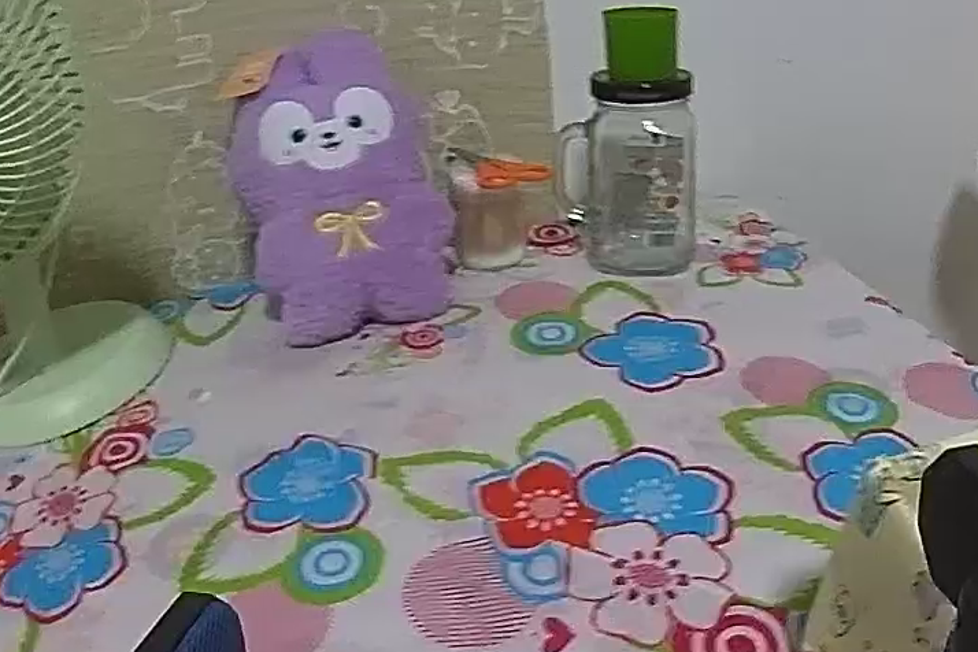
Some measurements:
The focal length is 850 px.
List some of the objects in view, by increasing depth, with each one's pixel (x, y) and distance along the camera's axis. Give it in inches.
- purple plush toy: [325, 160]; 20.6 in
- glass mason jar: [625, 173]; 22.5 in
- small jar: [489, 195]; 23.4 in

